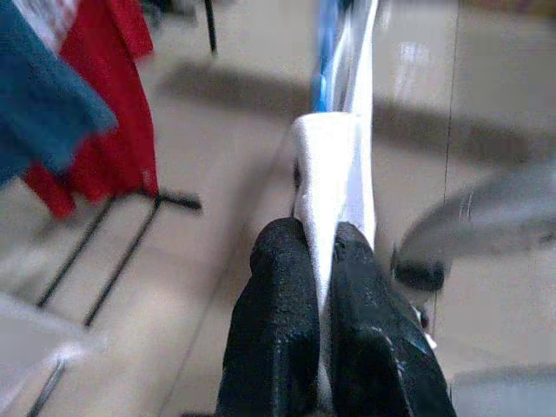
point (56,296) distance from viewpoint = 926 mm
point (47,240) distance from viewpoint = 1009 mm
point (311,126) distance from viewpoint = 95 mm
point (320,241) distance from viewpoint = 73 mm
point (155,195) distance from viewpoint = 1093 mm
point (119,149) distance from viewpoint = 893 mm
